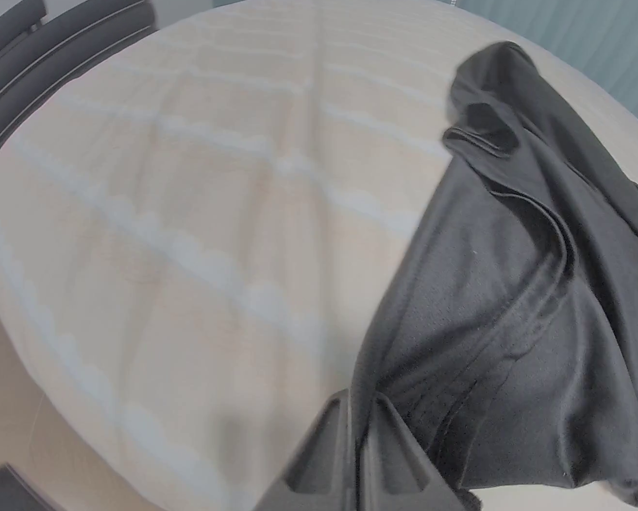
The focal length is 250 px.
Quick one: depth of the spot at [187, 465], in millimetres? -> approx. 73 millimetres
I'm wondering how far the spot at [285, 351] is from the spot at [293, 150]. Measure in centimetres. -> approx. 11.2 centimetres
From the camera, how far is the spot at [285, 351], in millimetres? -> approx. 95 millimetres
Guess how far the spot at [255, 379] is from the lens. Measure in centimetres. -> approx. 9.0 centimetres
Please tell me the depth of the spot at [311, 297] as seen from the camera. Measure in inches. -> approx. 4.1 inches
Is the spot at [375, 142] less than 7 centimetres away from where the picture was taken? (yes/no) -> no
